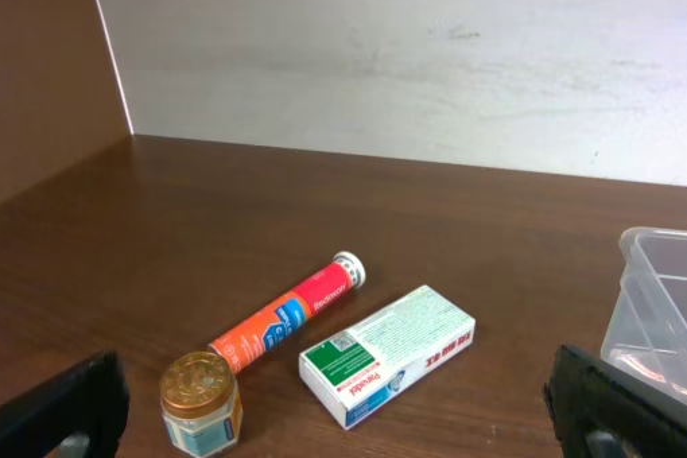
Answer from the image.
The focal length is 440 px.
To be level with the jar, the gripper must still advance 0.09 m.
To be level with the container at pixel <360, 368>, the gripper must still advance 0.13 m.
Taken left-right from the claw, the jar is located 0.07 m to the left.
For alignment with the container at pixel <360, 368>, the direction of travel is right.
